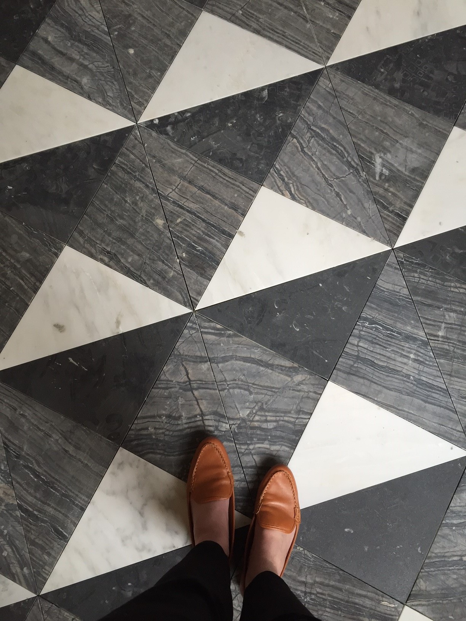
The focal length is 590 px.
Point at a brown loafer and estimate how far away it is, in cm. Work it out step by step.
Position in the image: (275, 510)
Opposite edges: (243, 592), (287, 467)
Size in pixels = √((287 - 243)² + (592 - 467)²) = 133 px
Real size ≈ 23.5 cm
Distance = focal length × real size / size in pixels = 590 × 23.5 / 133 = 104.2 cm
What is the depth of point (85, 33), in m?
1.172
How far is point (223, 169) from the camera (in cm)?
114.0
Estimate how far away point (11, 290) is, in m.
1.123
